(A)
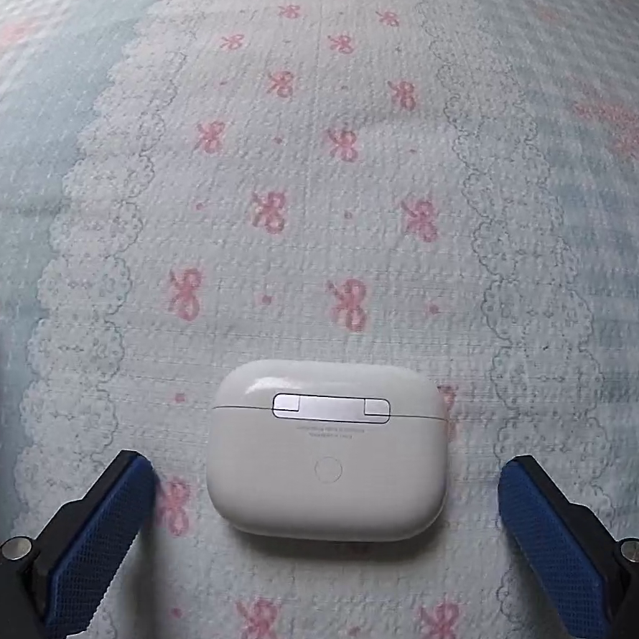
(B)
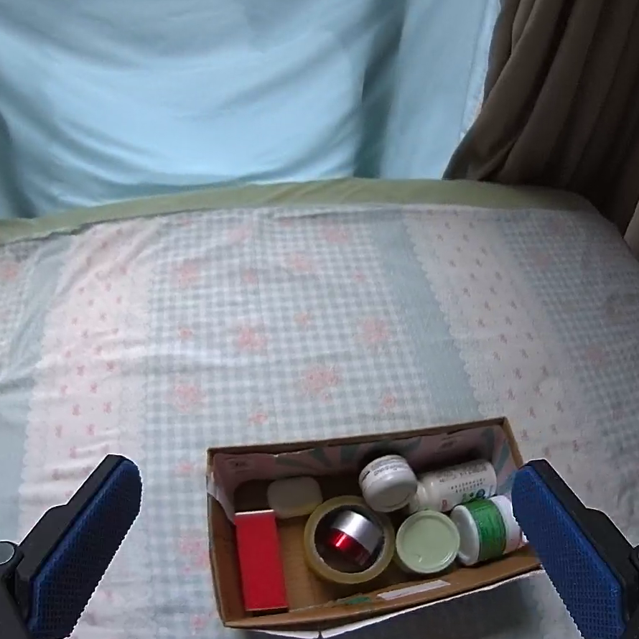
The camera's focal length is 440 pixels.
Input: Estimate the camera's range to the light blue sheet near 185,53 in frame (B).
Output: ~73.4 centimeters
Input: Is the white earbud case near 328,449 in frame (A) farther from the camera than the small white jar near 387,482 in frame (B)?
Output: no
